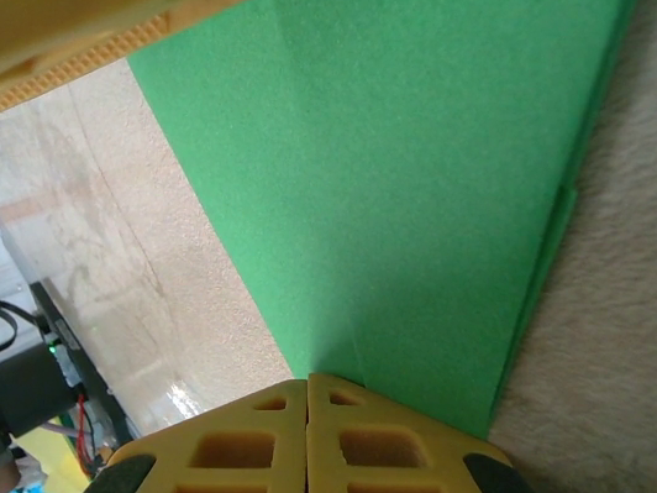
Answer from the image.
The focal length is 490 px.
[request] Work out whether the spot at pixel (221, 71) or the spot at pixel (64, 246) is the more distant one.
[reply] The spot at pixel (64, 246).
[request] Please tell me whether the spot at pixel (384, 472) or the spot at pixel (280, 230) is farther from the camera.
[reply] The spot at pixel (280, 230).
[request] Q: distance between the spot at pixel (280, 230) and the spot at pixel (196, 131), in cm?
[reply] 2.7 cm.
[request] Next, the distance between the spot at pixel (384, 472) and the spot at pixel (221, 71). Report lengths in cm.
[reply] 6.3 cm.
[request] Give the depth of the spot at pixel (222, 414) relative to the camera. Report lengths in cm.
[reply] 7.6 cm.
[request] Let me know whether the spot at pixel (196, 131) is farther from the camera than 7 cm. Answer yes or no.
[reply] Yes.
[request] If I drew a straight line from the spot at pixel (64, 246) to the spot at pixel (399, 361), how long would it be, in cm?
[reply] 25.2 cm.
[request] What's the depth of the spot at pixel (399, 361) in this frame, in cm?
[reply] 7.3 cm.
